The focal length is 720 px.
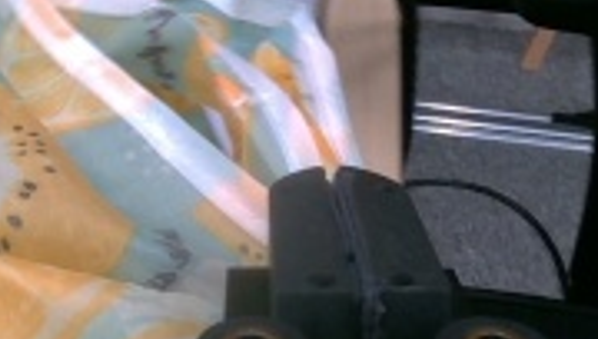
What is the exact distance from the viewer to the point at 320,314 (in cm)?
7.9

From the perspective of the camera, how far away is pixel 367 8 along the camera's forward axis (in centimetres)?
36.0

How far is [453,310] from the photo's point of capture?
0.081 meters

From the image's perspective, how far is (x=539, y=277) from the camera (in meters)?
1.162

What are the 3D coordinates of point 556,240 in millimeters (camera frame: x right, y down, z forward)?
(425, 119, 1215)

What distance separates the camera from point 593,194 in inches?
17.94

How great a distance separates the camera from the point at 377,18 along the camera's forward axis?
355 millimetres

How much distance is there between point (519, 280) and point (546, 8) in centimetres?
88.5

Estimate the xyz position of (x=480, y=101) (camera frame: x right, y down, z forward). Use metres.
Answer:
(0.354, -0.134, 1.442)

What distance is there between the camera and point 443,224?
3.990 ft

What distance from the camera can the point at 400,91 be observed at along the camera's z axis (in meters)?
0.322

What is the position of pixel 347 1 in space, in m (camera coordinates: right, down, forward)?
(0.023, -0.083, 0.360)

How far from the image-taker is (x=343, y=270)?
8.4 cm
